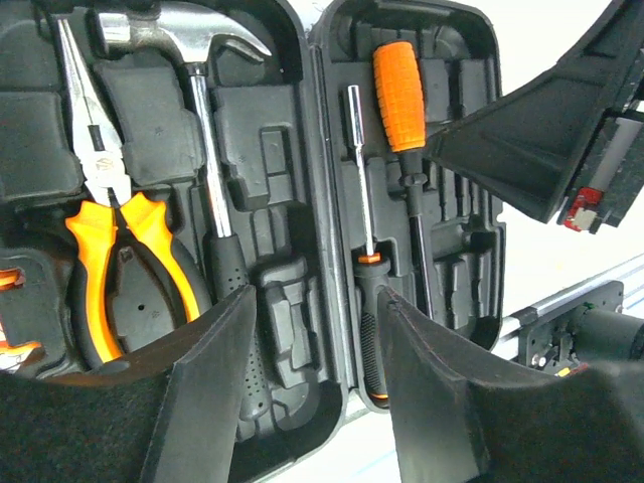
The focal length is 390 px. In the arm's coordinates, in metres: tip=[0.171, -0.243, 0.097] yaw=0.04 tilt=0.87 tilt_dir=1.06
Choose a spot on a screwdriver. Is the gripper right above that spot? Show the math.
Screwdriver: at (398, 88)
Going straight down, the gripper lands at: (249, 264)
Offset right in the picture: about 0.092 m
Offset up in the picture: about 0.097 m
Picture right, in the arm's axes = (cos(yaw), sin(yaw)) = (cos(0.04), sin(0.04)) = (0.999, 0.040)
Picture up, in the arm's axes = (-sin(yaw), cos(yaw)) = (-0.040, 0.999)
Move = offset right * picture right + offset up * picture up = 0.092 * (0.999, 0.040) + 0.097 * (-0.040, 0.999) = (0.088, 0.101) m
New position = tip + move = (0.171, -0.243) + (0.088, 0.101) = (0.259, -0.142) m
Distance to move = sqrt(0.088^2 + 0.101^2) = 0.134 m
Lined up (within 0.02 m)? 0.134 >= 0.02, so no
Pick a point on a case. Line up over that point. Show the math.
Case: at (283, 143)
Going straight down, the gripper lands at: (249, 264)
Offset right in the picture: about 0.020 m
Offset up in the picture: about 0.062 m
Picture right, in the arm's axes = (cos(yaw), sin(yaw)) = (cos(0.04), sin(0.04)) = (0.999, 0.040)
Picture up, in the arm's axes = (-sin(yaw), cos(yaw)) = (-0.040, 0.999)
Move = offset right * picture right + offset up * picture up = 0.020 * (0.999, 0.040) + 0.062 * (-0.040, 0.999) = (0.018, 0.063) m
New position = tip + move = (0.171, -0.243) + (0.018, 0.063) = (0.189, -0.180) m
Distance to move = sqrt(0.018^2 + 0.063^2) = 0.066 m
Lined up already (within 0.02 m)? 0.066 >= 0.02, so no
